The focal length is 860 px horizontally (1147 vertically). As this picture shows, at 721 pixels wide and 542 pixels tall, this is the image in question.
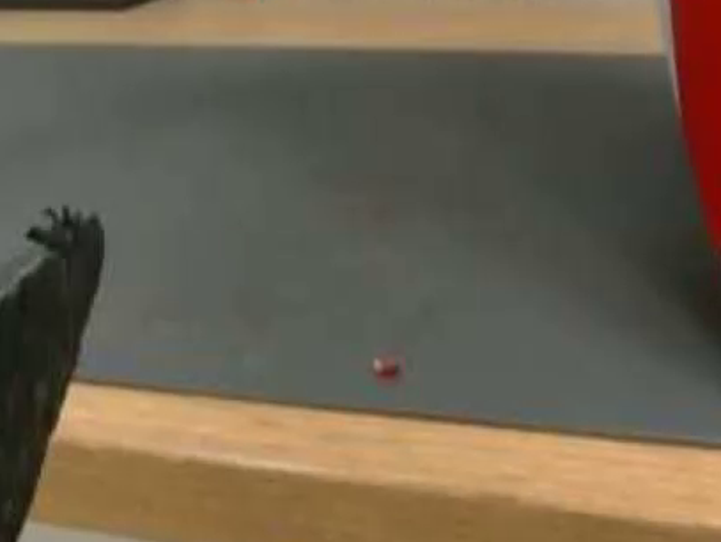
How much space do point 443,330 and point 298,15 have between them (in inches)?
19.96

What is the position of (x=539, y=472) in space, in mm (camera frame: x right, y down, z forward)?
(51, 42, 243)

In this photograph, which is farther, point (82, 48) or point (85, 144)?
point (82, 48)

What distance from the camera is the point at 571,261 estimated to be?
0.336 metres

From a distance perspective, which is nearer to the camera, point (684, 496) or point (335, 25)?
point (684, 496)

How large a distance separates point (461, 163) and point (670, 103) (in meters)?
0.149

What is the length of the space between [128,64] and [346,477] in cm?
44.2

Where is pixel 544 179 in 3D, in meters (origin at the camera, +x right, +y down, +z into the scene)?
(0.088, -0.033, 0.406)

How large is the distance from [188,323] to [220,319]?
11 millimetres

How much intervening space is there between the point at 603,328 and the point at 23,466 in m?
0.229

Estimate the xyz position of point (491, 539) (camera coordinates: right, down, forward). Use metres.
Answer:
(0.037, 0.056, 0.240)

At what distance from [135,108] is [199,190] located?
0.136 m

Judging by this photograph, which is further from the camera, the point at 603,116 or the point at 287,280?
the point at 603,116

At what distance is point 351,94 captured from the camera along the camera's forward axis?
0.539 m

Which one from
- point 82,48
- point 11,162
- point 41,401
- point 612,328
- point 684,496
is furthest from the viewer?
point 82,48

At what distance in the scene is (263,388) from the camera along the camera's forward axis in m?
0.278

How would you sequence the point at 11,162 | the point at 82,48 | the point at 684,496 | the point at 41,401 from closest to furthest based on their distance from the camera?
the point at 41,401
the point at 684,496
the point at 11,162
the point at 82,48

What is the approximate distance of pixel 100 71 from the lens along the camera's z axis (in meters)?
0.612

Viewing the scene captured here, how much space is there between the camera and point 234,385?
28.0cm

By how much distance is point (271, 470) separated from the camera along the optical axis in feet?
0.830

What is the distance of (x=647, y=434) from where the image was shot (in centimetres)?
24.9

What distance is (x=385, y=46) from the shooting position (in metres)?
0.634

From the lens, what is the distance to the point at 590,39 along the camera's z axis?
63.1 cm
